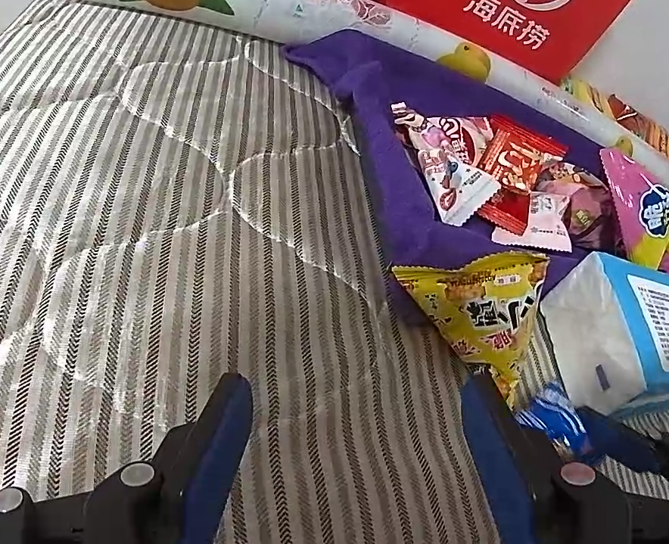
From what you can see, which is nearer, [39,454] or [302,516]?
[39,454]

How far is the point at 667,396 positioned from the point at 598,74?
529 mm

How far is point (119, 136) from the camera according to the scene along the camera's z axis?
0.720 ft

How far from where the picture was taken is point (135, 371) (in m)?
0.158

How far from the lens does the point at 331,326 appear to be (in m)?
0.209

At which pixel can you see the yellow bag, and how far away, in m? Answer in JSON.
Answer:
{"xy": [485, 314], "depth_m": 0.201}

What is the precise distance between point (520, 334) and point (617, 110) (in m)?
0.581

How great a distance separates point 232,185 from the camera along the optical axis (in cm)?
23.5

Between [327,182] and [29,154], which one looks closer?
[29,154]

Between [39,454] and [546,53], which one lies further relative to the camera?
[546,53]

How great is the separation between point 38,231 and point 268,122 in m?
0.154

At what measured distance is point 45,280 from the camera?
0.161 meters

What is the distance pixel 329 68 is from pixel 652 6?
51.1 cm

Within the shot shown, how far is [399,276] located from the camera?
0.217 m

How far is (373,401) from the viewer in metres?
0.193

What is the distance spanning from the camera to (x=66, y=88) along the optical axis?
0.223 m

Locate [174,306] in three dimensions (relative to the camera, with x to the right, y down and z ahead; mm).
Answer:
(-65, 14, 180)

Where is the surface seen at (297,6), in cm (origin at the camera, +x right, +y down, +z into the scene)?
(-2.9, -19.6, 30.3)
